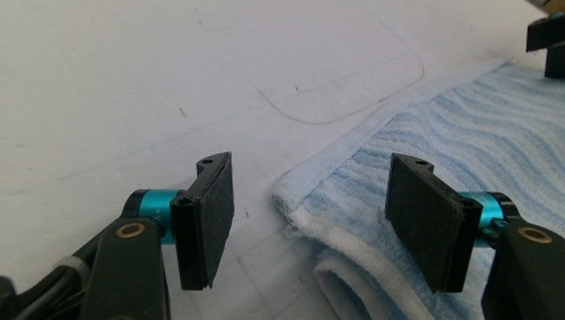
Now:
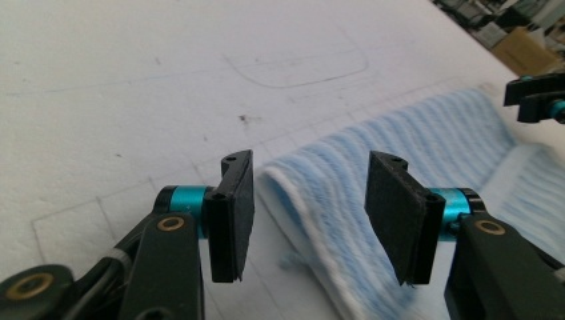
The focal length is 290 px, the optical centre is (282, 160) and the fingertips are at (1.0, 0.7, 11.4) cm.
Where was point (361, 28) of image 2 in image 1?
[410, 22]
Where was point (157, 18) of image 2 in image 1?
[178, 51]
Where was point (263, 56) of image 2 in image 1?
[303, 82]
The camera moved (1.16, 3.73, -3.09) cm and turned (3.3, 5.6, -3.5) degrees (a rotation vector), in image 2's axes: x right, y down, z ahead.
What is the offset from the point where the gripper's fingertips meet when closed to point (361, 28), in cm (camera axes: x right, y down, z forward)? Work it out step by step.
Same point in image 1: (410, 22)
Lens distortion: small
Corrected for the turn = (410, 22) rotated by (-3.3, -5.6, 3.5) degrees = (382, 53)
Parallax in y = 53 - 28 = 25 px
Pixels from centre = 53 - 160 = -107 px
Depth = (focal length · move down - pixels from centre · move ahead) / parallax = (290 · 3.73 - (-107) · (-3.09)) / 25 = (1081.7 - 330.63) / 25 = 751.07 / 25 = 30.0 cm
Right of the camera = (x - centre x) · depth / focal length = (361 - 282) · 30.0 / 290 = 8.2 cm
Down from the camera = (y - centre y) · depth / focal length = (28 - 160) · 30.0 / 290 = -13.7 cm
Offset = (right, down, depth) - fingertips = (8.2, -13.7, 30.0) - (1.0, 0.7, 11.4) = (7.2, -14.4, 18.6) cm
Between the fingers? no
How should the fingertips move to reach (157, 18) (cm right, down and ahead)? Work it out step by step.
Same point in image 1: (178, 51)
Lens distortion: small
Corrected for the turn = (178, 51) rotated by (-3.3, -5.6, 3.5) degrees = (154, 59)
Parallax in y = 59 - 18 = 41 px
Pixels from centre = 59 - 160 = -101 px
Depth = (focal length · move down - pixels from centre · move ahead) / parallax = (290 · 3.73 - (-101) · (-3.09)) / 41 = (1081.7 - 312.09) / 41 = 769.61 / 41 = 18.8 cm
Right of the camera = (x - centre x) · depth / focal length = (157 - 282) · 18.8 / 290 = -8.1 cm
Down from the camera = (y - centre y) · depth / focal length = (18 - 160) · 18.8 / 290 = -9.2 cm
Offset = (right, down, depth) - fingertips = (-8.1, -9.2, 18.8) - (1.0, 0.7, 11.4) = (-9.1, -9.9, 7.4) cm
Between the fingers? no
